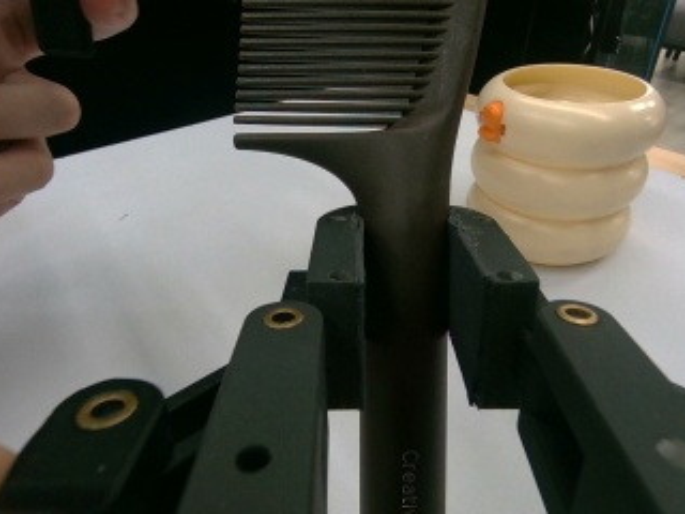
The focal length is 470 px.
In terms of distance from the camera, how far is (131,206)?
37.0 cm

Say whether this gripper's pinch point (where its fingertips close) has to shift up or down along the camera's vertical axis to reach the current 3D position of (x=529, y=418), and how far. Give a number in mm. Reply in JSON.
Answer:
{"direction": "down", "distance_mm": 20}

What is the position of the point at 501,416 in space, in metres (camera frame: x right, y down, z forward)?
(0.070, 0.070, 0.200)

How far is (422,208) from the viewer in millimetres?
89

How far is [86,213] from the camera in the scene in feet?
1.195

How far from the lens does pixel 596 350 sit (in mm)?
62

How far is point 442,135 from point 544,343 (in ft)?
0.138

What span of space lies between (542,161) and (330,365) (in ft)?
0.682

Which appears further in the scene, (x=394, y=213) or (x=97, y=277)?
(x=97, y=277)

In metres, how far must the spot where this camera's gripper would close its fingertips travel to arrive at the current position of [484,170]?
0.186

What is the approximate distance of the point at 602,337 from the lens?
65 mm

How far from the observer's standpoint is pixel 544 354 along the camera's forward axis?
0.068 metres

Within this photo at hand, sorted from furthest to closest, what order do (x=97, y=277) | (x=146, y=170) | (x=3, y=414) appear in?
(x=146, y=170)
(x=97, y=277)
(x=3, y=414)

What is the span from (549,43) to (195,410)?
1.509 m

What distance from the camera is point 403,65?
86 millimetres

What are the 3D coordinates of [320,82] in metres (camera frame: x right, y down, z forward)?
(-0.004, -0.033, 0.088)

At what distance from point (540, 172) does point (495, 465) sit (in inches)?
5.97

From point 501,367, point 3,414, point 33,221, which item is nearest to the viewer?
point 501,367

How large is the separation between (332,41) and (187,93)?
0.768 metres

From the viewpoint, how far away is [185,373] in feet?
0.760

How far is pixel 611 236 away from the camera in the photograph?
0.877 ft

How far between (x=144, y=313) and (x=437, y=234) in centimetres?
22.2

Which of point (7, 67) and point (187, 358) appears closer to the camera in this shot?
point (7, 67)

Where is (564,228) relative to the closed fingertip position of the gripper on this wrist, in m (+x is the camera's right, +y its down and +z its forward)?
(0.112, -0.023, 0.148)

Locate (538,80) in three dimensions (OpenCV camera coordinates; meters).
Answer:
(0.126, -0.113, 0.290)

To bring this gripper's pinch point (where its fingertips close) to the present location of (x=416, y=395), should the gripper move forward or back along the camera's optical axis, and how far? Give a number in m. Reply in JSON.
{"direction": "back", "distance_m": 0.018}

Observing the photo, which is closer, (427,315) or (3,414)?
(427,315)
